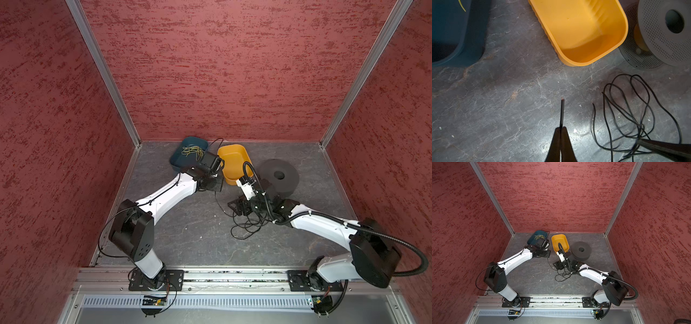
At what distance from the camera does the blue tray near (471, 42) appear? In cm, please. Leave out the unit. 16.3
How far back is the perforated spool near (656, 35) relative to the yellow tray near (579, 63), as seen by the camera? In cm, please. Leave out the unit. 2.9
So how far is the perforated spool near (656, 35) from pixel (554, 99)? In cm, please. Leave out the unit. 26.6
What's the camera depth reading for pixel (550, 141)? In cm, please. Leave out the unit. 21.9
